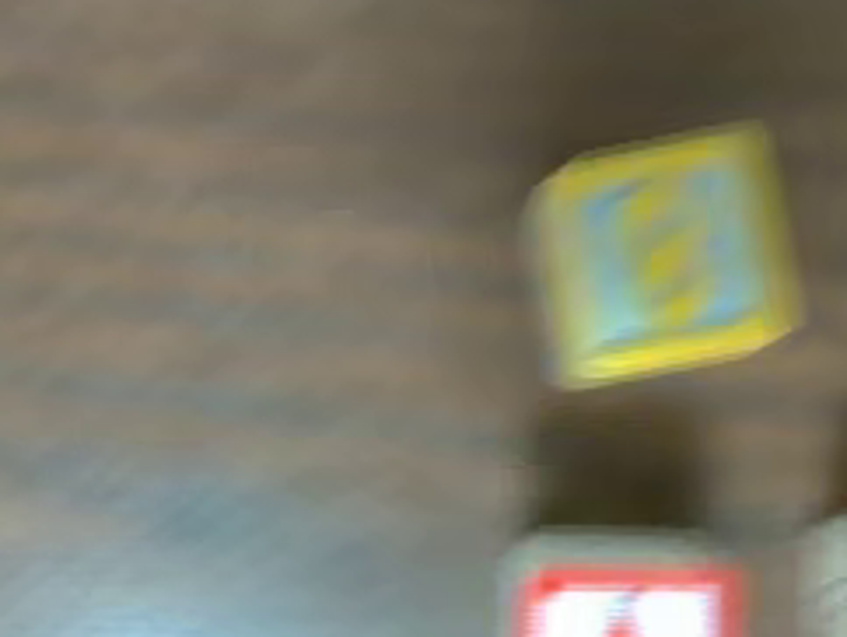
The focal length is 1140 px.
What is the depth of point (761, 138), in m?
0.187
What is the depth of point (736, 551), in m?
0.189
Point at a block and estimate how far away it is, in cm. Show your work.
Pixel: (656, 218)
Edges: (637, 144), (682, 367)
Size in pixels = √((682 - 637)² + (367 - 144)²) = 227 px
Physical size ≈ 3.1 cm
Depth = focal length · physical size / size in pixels = 1140 · 3.1 / 227 = 15.6 cm
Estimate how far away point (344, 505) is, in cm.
19.1
